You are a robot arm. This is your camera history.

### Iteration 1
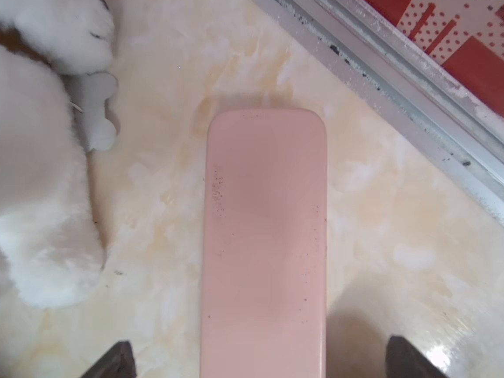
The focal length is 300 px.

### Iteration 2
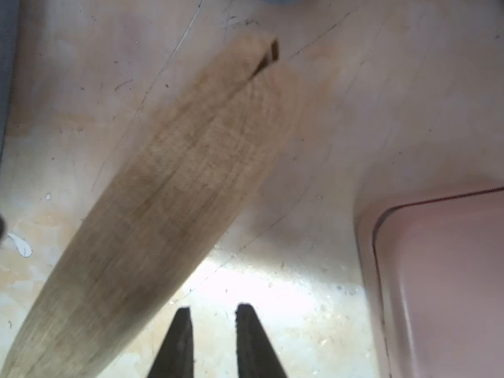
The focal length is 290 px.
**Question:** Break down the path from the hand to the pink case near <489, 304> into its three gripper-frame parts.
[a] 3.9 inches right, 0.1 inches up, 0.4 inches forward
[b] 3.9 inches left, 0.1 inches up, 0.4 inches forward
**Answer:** [a] 3.9 inches right, 0.1 inches up, 0.4 inches forward


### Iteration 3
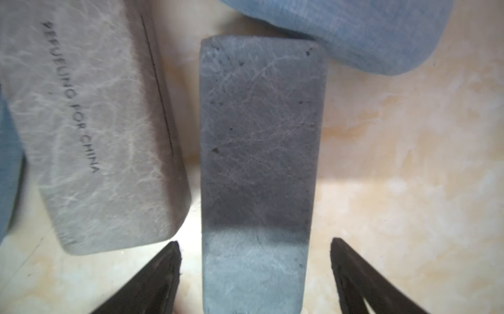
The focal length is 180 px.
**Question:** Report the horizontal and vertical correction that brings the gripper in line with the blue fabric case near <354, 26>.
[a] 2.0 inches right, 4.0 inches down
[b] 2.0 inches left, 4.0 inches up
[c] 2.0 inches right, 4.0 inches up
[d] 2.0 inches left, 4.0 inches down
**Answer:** [c] 2.0 inches right, 4.0 inches up

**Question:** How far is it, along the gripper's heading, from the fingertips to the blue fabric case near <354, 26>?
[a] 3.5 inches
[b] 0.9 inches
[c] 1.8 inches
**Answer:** [c] 1.8 inches


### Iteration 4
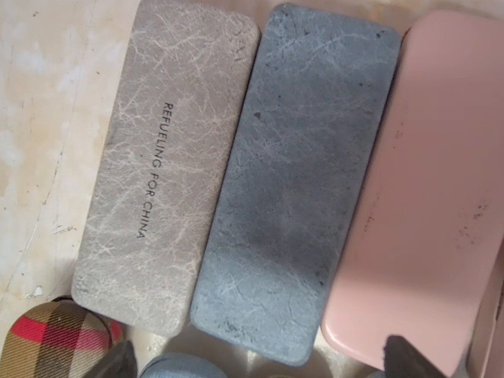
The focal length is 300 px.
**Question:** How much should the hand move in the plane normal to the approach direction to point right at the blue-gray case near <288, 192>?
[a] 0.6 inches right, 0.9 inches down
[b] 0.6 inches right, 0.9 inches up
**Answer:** [b] 0.6 inches right, 0.9 inches up

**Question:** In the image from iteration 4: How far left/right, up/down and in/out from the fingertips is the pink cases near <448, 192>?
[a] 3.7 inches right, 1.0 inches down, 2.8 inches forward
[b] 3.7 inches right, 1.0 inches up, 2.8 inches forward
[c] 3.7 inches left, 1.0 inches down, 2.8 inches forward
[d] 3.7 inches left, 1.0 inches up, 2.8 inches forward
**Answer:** [b] 3.7 inches right, 1.0 inches up, 2.8 inches forward

